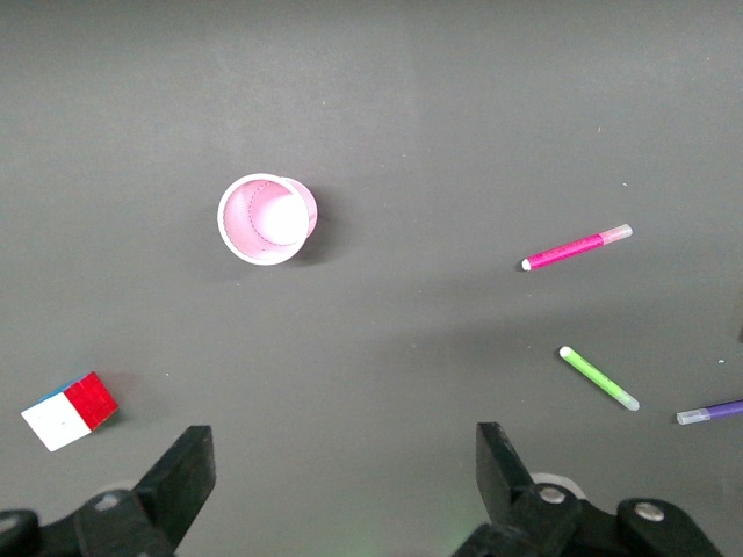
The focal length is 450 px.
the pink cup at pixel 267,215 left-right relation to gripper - Left
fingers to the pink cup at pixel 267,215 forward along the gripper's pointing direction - 38.2 cm
